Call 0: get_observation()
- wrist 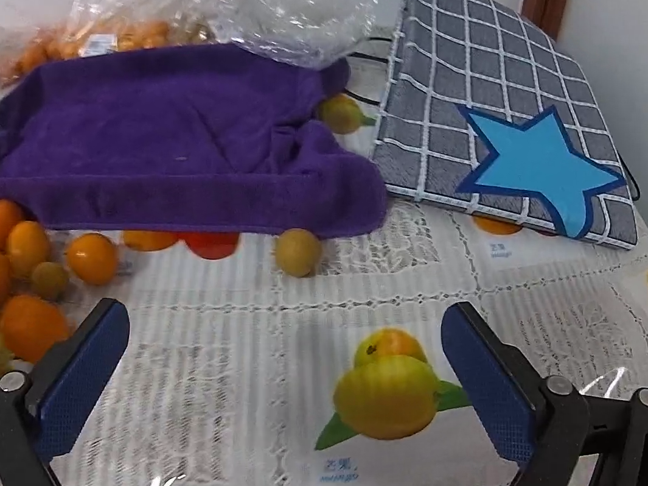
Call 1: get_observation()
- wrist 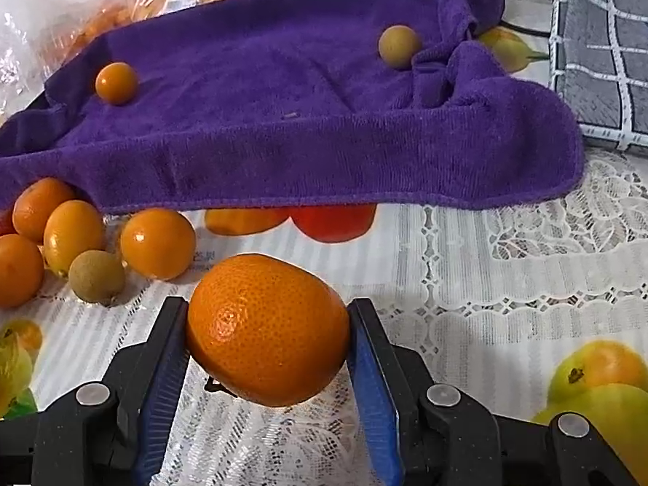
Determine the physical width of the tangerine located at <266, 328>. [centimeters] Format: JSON {"estimate_cm": 4.1}
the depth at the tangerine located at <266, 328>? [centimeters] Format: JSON {"estimate_cm": 9.9}
